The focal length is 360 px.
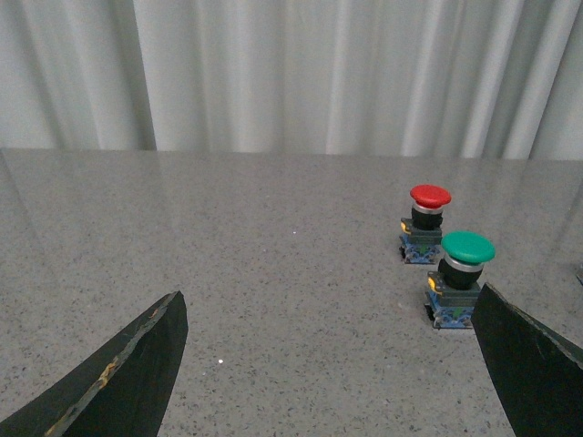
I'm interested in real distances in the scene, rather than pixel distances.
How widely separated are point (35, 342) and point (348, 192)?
40.2 centimetres

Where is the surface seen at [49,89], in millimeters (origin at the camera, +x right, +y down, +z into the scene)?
(-437, -243, 651)

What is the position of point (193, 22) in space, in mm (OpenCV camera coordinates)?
(-159, -328, 587)

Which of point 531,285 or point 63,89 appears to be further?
point 63,89

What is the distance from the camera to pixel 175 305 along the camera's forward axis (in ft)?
0.29

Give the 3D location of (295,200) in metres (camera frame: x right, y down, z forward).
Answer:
(0.006, -0.032, 0.502)

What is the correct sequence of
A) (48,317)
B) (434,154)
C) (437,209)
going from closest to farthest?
(48,317) < (437,209) < (434,154)

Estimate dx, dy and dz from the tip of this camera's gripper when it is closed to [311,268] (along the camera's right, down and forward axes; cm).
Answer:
(1.2, 2.3, 26.3)

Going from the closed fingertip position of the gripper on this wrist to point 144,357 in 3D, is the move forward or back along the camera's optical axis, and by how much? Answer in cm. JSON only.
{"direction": "back", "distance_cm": 2.6}

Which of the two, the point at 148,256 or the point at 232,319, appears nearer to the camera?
the point at 232,319

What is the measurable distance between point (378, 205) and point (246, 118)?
0.966 feet

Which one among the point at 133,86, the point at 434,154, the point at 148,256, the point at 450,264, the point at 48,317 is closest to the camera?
the point at 450,264

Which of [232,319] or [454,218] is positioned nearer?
[232,319]

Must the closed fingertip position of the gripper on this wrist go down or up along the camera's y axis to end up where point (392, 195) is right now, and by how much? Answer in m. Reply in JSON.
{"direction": "up", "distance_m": 0.063}

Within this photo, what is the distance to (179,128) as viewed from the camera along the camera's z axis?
66.3cm

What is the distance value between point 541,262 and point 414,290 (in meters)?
0.16

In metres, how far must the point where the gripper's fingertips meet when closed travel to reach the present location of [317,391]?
0.17

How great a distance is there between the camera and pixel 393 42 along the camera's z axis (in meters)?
0.60

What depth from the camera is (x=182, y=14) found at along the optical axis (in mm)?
575

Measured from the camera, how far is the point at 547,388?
0.246 ft

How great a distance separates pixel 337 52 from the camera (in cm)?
58.7

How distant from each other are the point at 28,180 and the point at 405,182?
582mm

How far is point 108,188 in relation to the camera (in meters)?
0.53

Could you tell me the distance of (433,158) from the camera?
67.7 centimetres

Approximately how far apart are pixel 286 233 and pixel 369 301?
0.14 metres

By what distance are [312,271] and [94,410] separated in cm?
30.5

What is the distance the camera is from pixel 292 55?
0.61 meters
